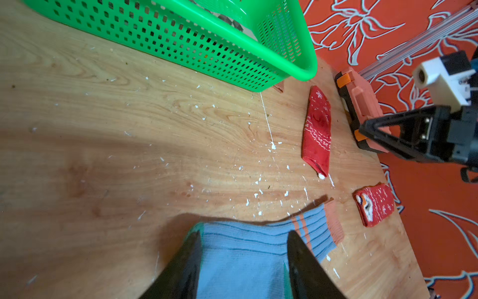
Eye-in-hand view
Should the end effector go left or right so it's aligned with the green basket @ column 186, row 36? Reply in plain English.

Relative to my fingers, the green basket is on my left.

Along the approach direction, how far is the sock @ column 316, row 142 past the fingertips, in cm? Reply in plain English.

In the gripper's forward direction, the gap from the tips to the sock @ column 316, row 142 measures 26.0 cm.

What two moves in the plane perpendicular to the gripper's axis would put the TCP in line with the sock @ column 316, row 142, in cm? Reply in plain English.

The in-plane displacement from the gripper axis to the sock @ column 316, row 142 amounts to 15.9 cm right and 7.1 cm down.

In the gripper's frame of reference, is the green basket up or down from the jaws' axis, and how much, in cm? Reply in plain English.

Aligning the fingers with the green basket, as seen in the wrist camera, takes a vertical move of 10.3 cm up.

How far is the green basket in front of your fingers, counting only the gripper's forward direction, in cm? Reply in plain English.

Projected onto the approach axis, the distance from the fingertips to the green basket comes to 14.0 cm.

